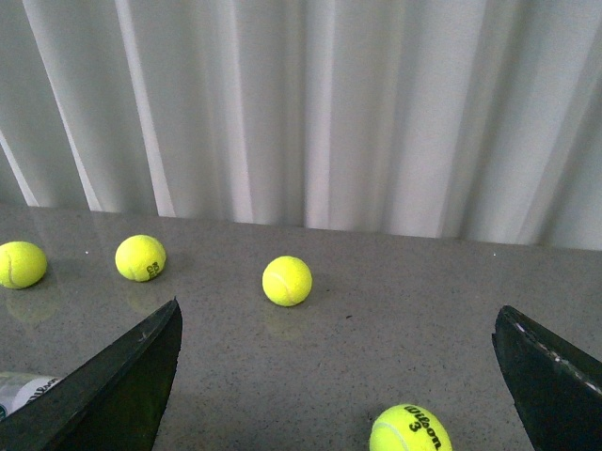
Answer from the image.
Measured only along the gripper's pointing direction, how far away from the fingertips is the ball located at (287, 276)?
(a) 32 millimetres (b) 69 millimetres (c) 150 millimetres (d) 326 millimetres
d
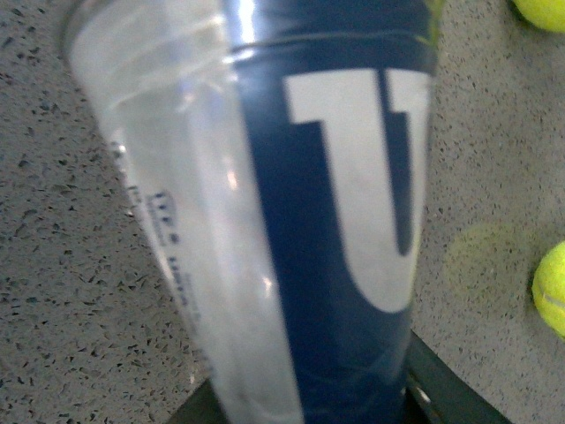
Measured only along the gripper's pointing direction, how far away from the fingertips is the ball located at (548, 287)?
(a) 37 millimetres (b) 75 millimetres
b
